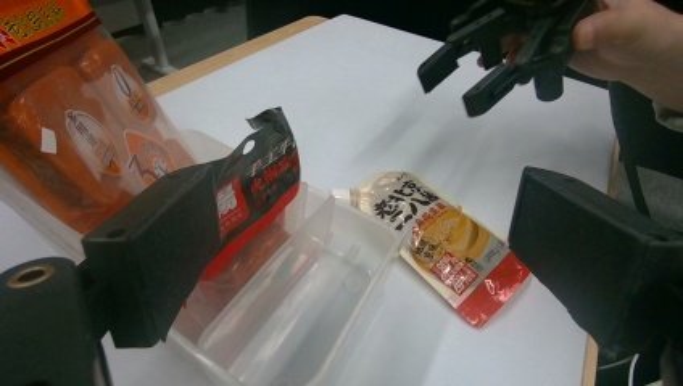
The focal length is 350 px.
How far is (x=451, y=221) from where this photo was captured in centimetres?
30.4

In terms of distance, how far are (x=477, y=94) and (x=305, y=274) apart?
186 mm

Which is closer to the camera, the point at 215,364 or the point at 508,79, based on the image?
the point at 215,364

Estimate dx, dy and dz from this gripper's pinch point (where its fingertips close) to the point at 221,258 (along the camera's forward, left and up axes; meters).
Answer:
(0.069, 0.072, -0.032)

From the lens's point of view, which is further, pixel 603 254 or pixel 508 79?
pixel 508 79

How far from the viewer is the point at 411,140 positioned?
41.0cm

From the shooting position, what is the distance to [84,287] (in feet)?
0.205

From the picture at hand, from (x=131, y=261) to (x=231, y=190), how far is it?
0.107 metres

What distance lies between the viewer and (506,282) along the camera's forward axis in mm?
269

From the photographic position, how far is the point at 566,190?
0.080m

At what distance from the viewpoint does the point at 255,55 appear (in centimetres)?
54.6

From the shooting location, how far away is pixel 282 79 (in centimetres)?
49.5

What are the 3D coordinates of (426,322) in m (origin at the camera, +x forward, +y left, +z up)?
(0.253, -0.061, -0.094)

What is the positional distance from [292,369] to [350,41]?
54.6 cm

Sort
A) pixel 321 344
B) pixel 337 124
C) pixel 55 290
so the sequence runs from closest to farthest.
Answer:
pixel 55 290 → pixel 321 344 → pixel 337 124

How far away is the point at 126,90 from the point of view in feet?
0.732

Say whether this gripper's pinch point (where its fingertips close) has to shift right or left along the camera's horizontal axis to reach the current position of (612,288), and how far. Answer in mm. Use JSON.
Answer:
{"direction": "right", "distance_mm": 44}

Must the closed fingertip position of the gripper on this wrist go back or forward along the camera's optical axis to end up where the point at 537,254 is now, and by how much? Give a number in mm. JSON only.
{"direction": "back", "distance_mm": 24}

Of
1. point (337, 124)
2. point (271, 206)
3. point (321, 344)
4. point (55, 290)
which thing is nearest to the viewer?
point (55, 290)

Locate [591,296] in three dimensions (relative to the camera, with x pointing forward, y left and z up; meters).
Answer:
(0.073, -0.053, -0.022)

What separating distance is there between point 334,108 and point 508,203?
236 millimetres

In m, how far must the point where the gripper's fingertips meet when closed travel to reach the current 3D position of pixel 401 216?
0.198

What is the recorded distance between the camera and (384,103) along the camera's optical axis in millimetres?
467

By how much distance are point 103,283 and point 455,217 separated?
0.925 feet

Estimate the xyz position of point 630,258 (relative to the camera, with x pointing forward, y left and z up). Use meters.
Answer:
(0.064, -0.054, -0.012)

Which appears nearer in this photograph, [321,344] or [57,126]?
[57,126]

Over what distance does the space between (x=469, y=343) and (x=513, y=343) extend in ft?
0.104
